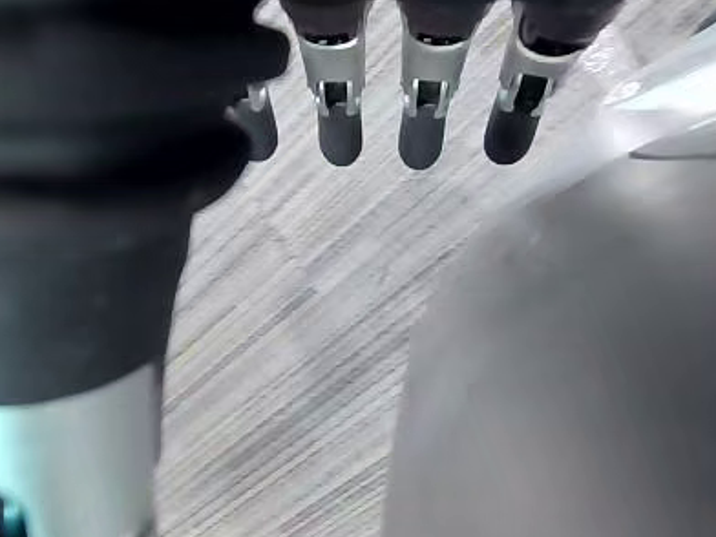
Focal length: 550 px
(1) Guess how far the surface at column 600, row 42 is from the lens.
Options: 535 mm | 2353 mm | 255 mm | 1122 mm
Solution: 535 mm
(2) Which has the lower depth value, the surface at column 497, row 417 or the surface at column 119, row 68?
Options: the surface at column 497, row 417 | the surface at column 119, row 68
Solution: the surface at column 119, row 68
(3) From the camera, how far is the surface at column 347, row 61?
Options: 93 mm | 142 mm
Solution: 142 mm
